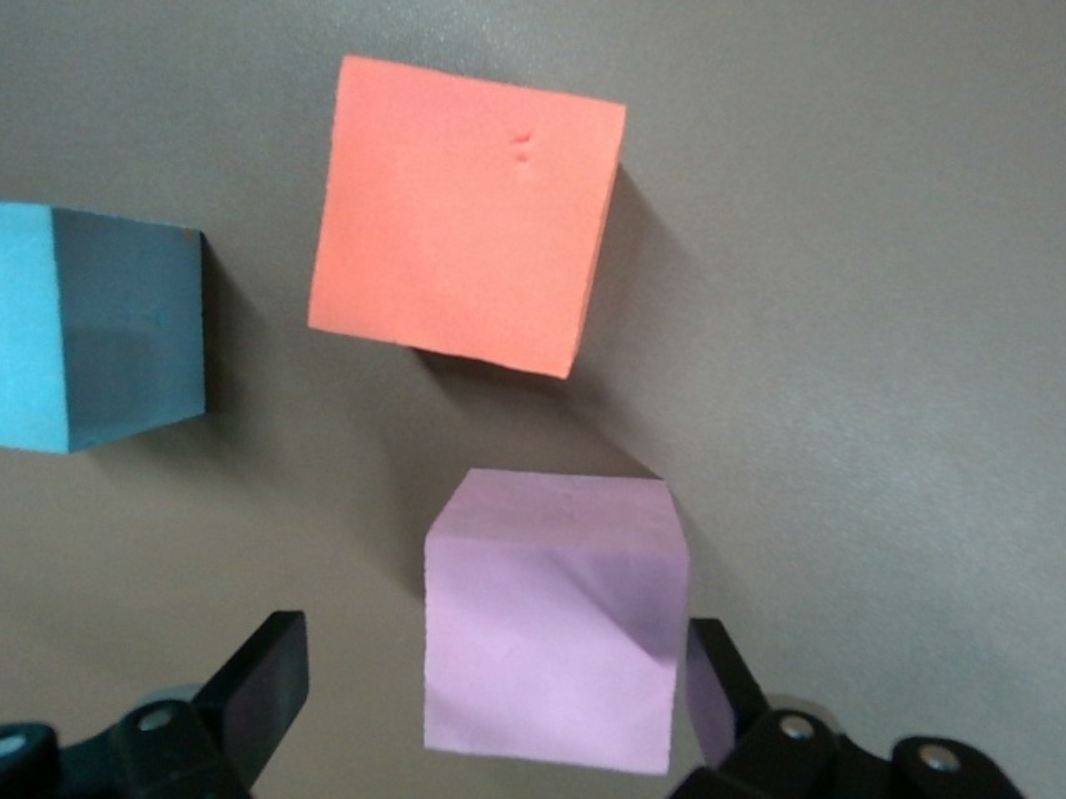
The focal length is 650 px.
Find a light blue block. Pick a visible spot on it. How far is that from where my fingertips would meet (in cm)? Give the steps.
Where the fingertips would meet: at (497, 650), depth ≈ 16.4 cm
Light blue block: at (92, 333), depth ≈ 16.8 cm
Ahead = object depth − fingertip depth = 16.8 − 16.4 = 0.4 cm
Right of the fingertips ≈ -10.7 cm
Down from the fingertips ≈ -8.1 cm
Distance = √(ahead² + right² + down²) = √(0.4² + (-10.7)² + (-8.1)²) = 13.4 cm
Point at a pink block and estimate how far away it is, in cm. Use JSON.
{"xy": [555, 641], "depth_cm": 15.6}
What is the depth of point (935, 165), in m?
0.181
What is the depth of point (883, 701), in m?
0.211
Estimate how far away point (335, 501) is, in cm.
22.0
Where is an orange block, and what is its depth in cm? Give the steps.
Position in the image: (467, 233)
Opposite edges: (327, 191), (601, 243)
Apparent size = √((601 − 327)² + (243 − 191)²) = 279 px
Real size ≈ 6.2 cm
Depth = focal length × real size / apparent size = 650 × 6.2 / 279 = 14.4 cm
